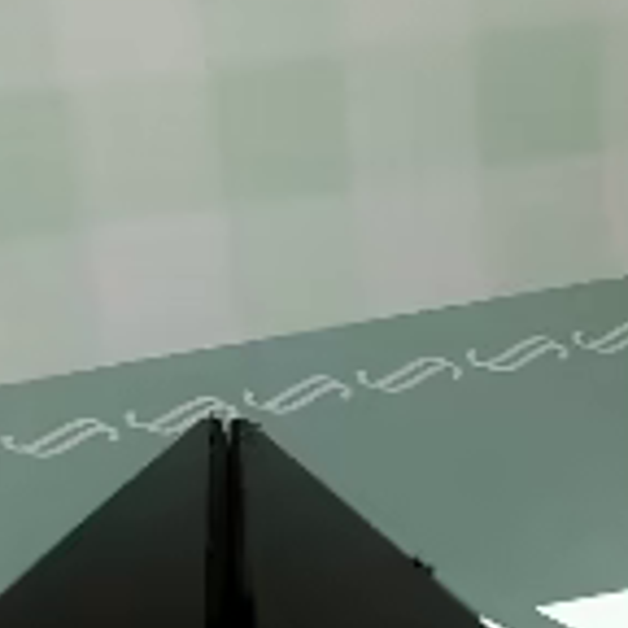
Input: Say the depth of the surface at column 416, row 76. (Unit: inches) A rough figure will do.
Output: 12 in
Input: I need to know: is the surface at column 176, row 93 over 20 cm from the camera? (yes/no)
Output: yes
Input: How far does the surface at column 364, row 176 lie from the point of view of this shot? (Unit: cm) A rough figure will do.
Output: 31 cm
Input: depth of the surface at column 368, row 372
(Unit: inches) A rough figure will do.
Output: 13 in
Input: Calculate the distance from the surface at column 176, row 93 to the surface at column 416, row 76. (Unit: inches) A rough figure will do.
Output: 3 in
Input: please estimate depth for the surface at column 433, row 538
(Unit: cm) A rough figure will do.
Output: 33 cm
